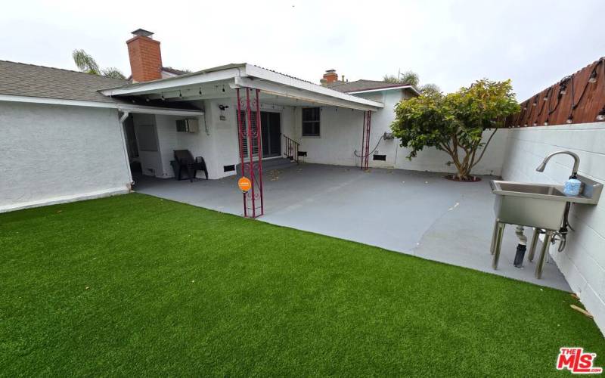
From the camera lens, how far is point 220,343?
5.70 feet

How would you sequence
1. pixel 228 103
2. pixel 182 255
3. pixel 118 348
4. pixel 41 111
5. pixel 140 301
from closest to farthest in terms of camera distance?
pixel 118 348 < pixel 140 301 < pixel 182 255 < pixel 41 111 < pixel 228 103

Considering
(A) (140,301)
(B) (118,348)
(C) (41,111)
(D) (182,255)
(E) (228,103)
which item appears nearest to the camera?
(B) (118,348)

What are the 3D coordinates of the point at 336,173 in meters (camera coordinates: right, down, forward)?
(1.19, -0.55, 8.70)

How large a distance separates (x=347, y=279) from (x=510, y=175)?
632 cm

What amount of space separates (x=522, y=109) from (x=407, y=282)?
21.2ft

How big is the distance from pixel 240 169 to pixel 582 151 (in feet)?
25.8

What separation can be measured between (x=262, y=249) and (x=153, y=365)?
1679 mm

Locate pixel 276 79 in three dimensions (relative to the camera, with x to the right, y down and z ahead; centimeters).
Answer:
(-45, -188, 421)

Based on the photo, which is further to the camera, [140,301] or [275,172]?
[275,172]

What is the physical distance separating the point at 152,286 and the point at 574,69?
5.61m

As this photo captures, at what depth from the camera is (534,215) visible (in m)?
2.28

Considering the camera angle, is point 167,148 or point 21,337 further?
point 167,148

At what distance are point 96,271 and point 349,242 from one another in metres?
2.98

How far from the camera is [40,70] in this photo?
6.30m

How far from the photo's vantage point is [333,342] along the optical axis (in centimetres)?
175

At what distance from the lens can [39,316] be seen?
2020mm

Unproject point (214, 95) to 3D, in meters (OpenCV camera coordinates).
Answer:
(-2.10, -2.22, 5.86)

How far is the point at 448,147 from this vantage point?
730cm

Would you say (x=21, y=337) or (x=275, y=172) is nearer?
(x=21, y=337)

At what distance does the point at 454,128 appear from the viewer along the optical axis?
657 centimetres

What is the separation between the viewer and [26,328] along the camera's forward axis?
189cm

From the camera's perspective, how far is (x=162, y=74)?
853 centimetres
